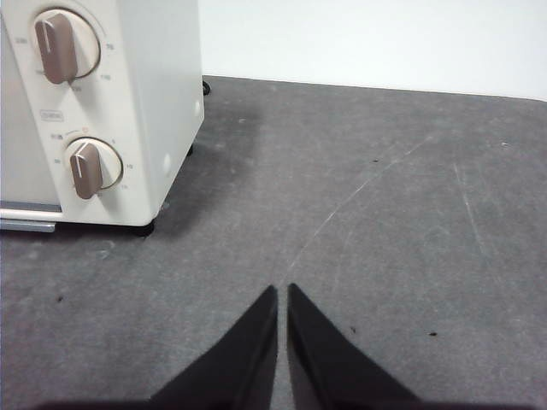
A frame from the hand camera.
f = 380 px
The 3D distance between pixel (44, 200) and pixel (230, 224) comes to 141 mm.
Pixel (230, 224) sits 339 mm from the camera.
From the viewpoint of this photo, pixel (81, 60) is 216 mm away.
